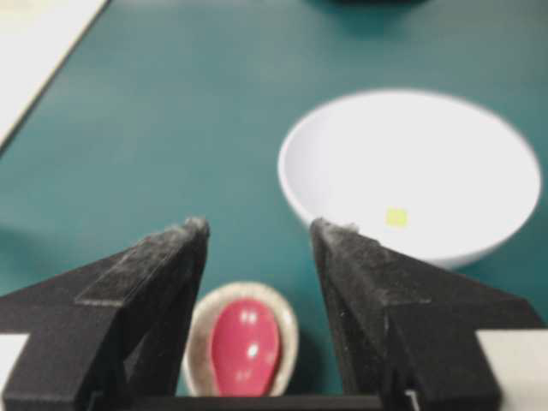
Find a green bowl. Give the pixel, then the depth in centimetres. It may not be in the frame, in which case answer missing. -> missing
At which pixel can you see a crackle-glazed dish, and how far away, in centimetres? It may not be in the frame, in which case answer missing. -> missing
Distance of the point at (179, 52) from the lens in centimetres? -> 60
